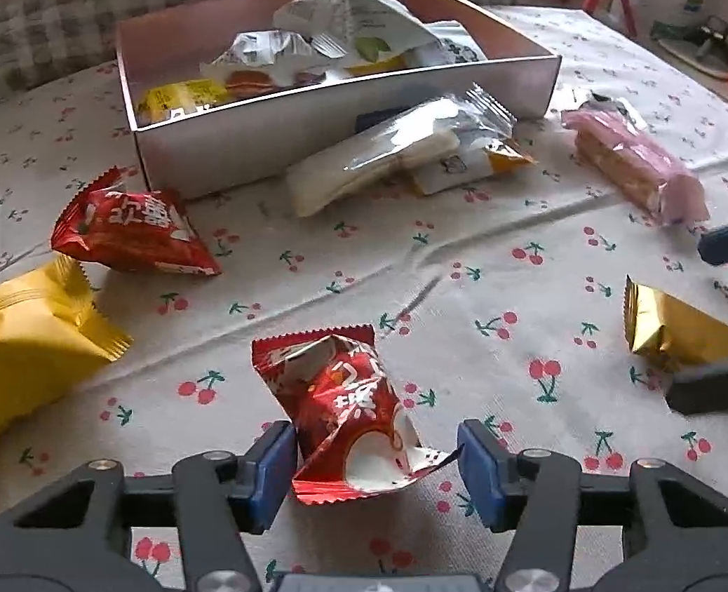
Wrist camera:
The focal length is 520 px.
distance from camera to the point at (x=228, y=474)?
1. 51 millimeters
2. 99 millimeters
3. 191 millimeters
4. 371 millimeters
2.
Identify whichever of the point at (x=257, y=294) and the point at (x=29, y=55) lies farther from the camera.
1. the point at (x=29, y=55)
2. the point at (x=257, y=294)
1.
Where along the depth axis is the point at (x=332, y=173), counting from the camera?
1. 565 millimeters
2. 367 millimeters
3. 870 millimeters
4. 238 millimeters
4.
